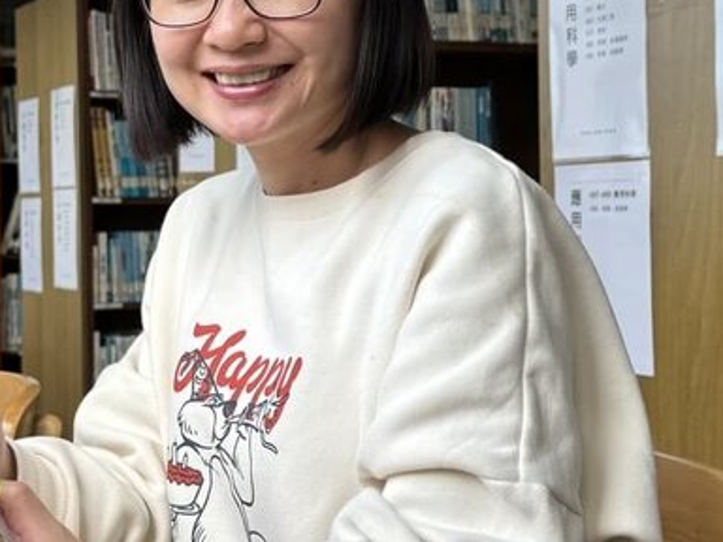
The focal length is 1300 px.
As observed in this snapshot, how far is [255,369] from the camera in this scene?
110 centimetres

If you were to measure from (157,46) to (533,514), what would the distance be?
50cm

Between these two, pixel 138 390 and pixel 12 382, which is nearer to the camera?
pixel 138 390

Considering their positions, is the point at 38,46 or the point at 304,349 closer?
the point at 304,349

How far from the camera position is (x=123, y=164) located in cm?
473

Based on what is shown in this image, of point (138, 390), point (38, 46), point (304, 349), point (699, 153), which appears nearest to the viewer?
point (304, 349)

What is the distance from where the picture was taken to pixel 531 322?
94 centimetres

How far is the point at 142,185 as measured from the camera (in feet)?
15.6

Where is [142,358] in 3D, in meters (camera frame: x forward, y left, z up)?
(1.32, 0.22, -0.09)

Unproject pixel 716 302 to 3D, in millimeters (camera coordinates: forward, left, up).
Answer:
(2222, -597, -51)

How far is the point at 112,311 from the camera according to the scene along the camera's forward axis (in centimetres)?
508

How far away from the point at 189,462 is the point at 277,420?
14 cm

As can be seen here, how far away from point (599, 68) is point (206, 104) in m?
1.50

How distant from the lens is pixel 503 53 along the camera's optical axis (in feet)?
13.2

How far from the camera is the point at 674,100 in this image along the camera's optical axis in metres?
2.29

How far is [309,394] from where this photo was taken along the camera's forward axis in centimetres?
104

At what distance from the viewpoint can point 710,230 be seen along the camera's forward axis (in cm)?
222

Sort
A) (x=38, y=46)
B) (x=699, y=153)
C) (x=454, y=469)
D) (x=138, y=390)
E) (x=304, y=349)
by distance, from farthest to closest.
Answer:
(x=38, y=46) → (x=699, y=153) → (x=138, y=390) → (x=304, y=349) → (x=454, y=469)

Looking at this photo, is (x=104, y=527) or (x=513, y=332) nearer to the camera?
(x=513, y=332)

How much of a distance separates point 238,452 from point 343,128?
287 millimetres

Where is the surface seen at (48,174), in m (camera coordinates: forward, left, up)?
(4.67, 1.14, 0.35)

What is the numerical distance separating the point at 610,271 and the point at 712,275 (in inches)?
9.8

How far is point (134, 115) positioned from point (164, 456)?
336mm
